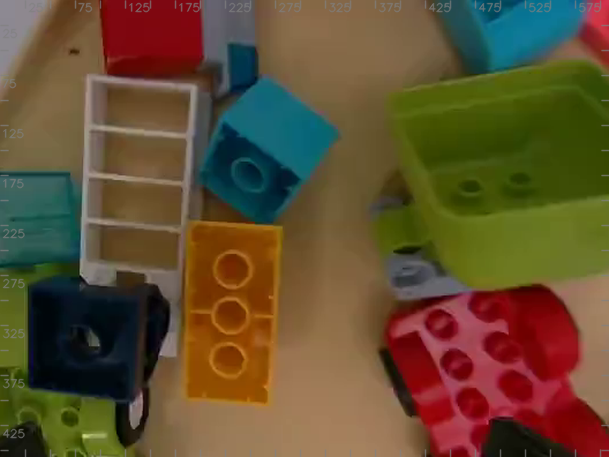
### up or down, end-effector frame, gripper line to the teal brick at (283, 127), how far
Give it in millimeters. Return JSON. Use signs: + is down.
{"down_mm": -53}

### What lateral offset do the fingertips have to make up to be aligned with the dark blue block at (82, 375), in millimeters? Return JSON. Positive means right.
{"right_mm": -57}

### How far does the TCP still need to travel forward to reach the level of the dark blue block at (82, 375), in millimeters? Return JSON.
{"estimate_mm": 43}

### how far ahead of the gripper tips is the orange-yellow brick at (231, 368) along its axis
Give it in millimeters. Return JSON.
{"estimate_mm": 61}

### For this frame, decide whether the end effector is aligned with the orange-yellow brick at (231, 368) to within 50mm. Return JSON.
{"estimate": true}

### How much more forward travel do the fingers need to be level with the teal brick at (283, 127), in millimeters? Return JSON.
{"estimate_mm": 82}

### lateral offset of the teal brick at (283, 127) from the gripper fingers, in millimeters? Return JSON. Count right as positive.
{"right_mm": 5}

